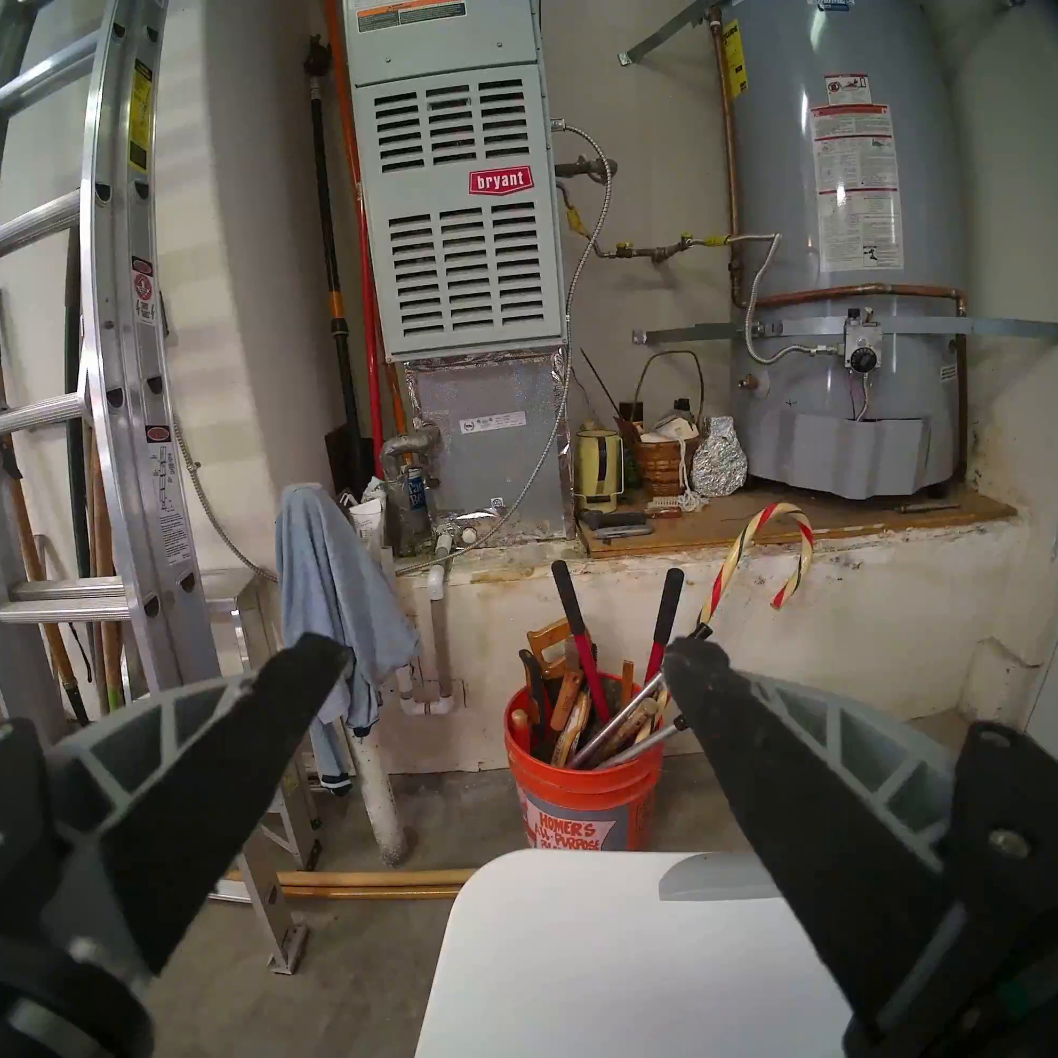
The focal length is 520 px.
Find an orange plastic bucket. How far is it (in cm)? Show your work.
Pixel: (570, 810)
Opposite edges: (508, 763), (653, 792)
Span in pixels = √((653 − 508)² + (792 − 763)²) = 148 px
True span ≈ 27.3 cm
Distance from the camera = focal length × true span ÷ span in pixels = 520 × 27.3 ÷ 148 = 95.9 cm
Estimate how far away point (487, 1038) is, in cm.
20.1
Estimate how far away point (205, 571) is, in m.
1.118
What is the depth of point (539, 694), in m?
1.060
